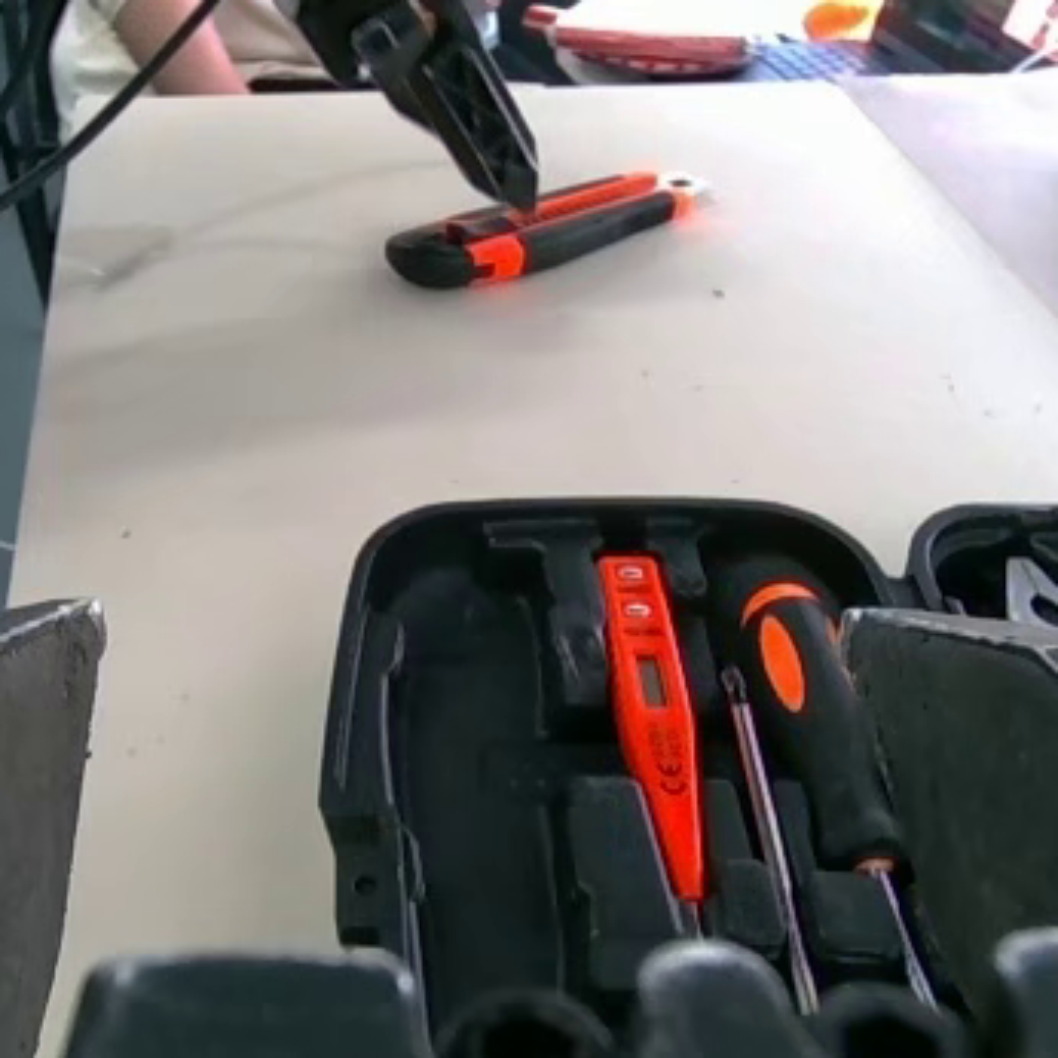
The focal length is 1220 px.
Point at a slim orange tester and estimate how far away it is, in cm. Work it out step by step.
Location: (652, 720)
Edge pixels: (619, 734), (695, 722)
Size in pixels = √((695 - 619)² + (734 - 722)²) = 77 px
True size ≈ 1.8 cm
Depth = focal length × true size / size in pixels = 1220 × 1.8 / 77 = 28.5 cm
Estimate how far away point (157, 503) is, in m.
0.368
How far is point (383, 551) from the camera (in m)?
0.312
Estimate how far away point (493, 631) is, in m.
0.316
